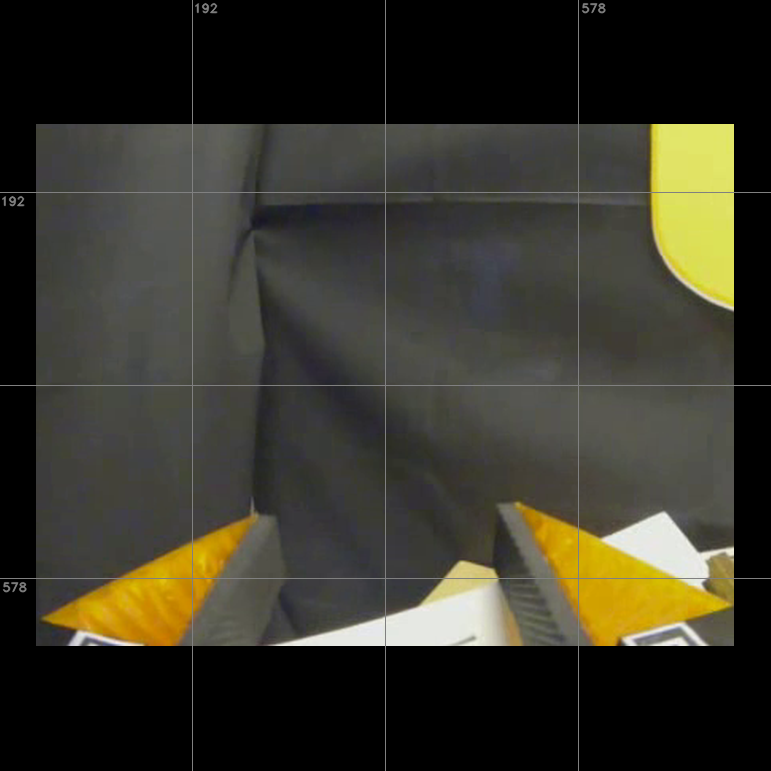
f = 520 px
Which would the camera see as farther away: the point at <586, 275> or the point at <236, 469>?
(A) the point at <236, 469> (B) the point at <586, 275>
(A) the point at <236, 469>
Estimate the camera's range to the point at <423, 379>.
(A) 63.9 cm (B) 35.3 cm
(A) 63.9 cm
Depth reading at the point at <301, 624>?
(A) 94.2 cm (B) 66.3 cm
(A) 94.2 cm
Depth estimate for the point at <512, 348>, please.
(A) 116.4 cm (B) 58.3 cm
(B) 58.3 cm
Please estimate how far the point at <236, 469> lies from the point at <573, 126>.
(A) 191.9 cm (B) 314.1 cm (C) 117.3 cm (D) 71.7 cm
(D) 71.7 cm
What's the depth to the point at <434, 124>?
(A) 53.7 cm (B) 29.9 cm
(A) 53.7 cm
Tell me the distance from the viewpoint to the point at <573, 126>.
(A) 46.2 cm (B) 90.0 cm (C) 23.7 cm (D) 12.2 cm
(A) 46.2 cm
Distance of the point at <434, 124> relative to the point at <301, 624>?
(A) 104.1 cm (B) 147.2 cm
(A) 104.1 cm
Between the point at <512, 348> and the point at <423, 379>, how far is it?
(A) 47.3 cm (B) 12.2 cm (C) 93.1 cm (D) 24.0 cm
(B) 12.2 cm
